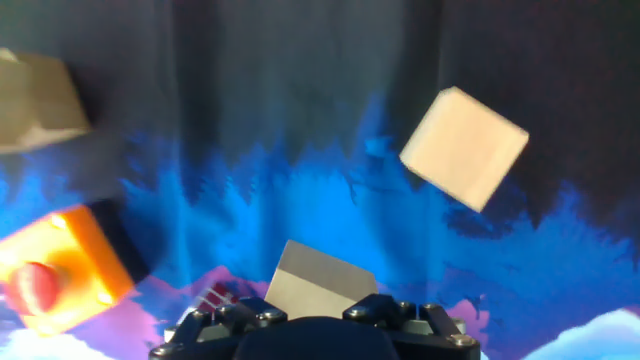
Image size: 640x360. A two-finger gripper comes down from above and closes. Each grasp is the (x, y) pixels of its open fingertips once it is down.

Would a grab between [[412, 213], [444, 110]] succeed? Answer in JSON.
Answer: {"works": false, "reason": "finger_hits_object"}

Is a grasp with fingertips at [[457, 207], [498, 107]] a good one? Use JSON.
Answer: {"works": true}

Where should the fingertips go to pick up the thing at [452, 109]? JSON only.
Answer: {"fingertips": [[425, 190], [484, 98]]}

